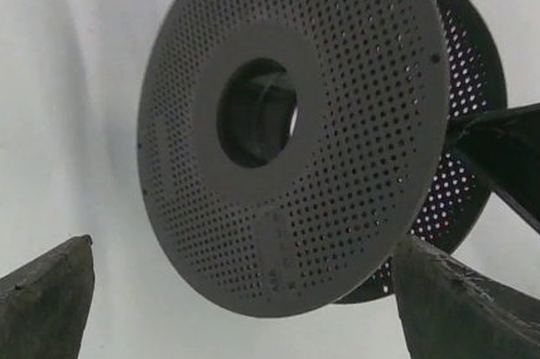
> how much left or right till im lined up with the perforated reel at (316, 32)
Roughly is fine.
32 mm right
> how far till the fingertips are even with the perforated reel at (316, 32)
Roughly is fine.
125 mm
